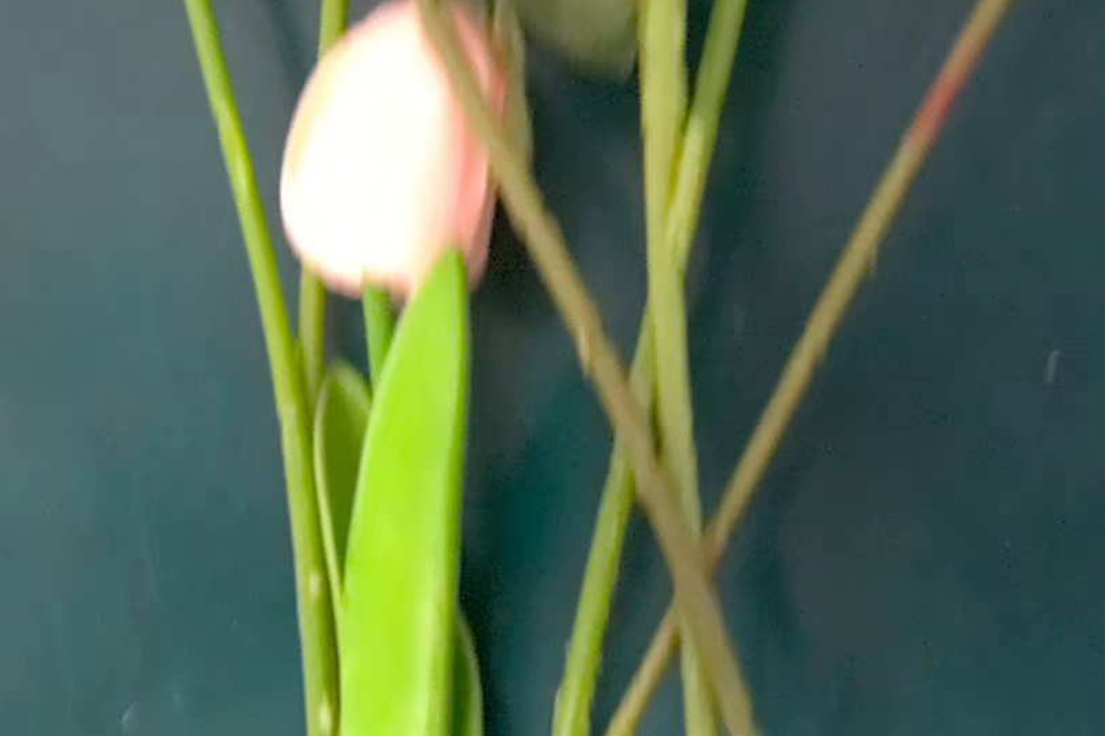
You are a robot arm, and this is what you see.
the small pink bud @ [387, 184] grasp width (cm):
3.3
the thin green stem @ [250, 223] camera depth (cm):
18.2
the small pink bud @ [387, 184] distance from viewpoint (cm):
14.6
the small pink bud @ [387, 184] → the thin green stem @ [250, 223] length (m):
0.050
